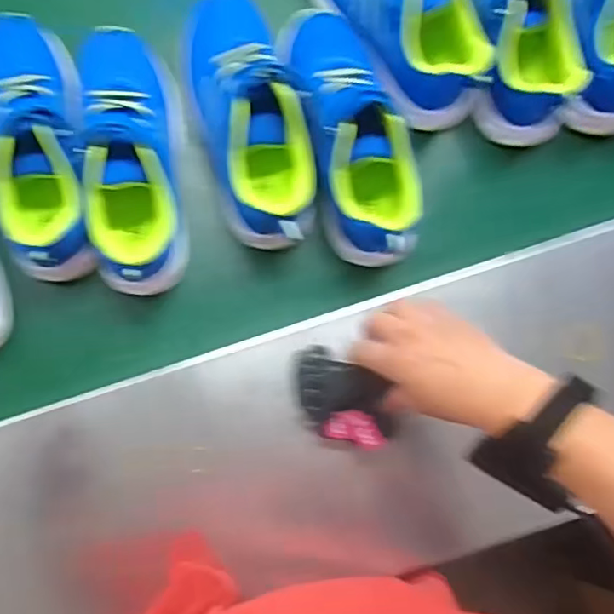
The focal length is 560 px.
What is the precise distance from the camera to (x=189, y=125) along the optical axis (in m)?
0.549

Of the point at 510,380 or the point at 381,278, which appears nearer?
the point at 510,380

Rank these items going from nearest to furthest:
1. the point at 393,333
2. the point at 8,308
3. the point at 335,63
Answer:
the point at 393,333, the point at 8,308, the point at 335,63

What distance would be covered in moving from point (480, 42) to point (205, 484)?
0.472 metres

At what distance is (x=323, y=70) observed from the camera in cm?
55.1

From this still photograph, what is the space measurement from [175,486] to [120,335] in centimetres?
15.3

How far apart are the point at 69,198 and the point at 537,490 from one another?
0.429m

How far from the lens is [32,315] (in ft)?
1.653

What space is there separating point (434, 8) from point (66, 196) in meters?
0.368

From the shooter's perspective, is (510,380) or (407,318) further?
(407,318)

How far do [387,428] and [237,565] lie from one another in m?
0.189

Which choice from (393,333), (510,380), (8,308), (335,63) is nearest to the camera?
(510,380)

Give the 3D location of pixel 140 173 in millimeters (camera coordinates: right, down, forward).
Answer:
(-142, -113, 473)

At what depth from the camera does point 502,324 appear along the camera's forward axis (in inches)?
21.88

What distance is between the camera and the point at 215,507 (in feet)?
1.679

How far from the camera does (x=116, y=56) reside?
0.514 meters

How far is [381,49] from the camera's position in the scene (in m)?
0.556

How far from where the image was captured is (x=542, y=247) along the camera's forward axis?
1.899 feet

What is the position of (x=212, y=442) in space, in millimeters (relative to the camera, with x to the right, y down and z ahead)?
(-90, 128, 518)

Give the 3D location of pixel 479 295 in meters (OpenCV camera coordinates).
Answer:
(0.156, -0.009, 0.552)

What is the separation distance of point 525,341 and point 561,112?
0.226 m

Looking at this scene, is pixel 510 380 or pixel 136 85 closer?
pixel 510 380

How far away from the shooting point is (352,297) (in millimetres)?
577
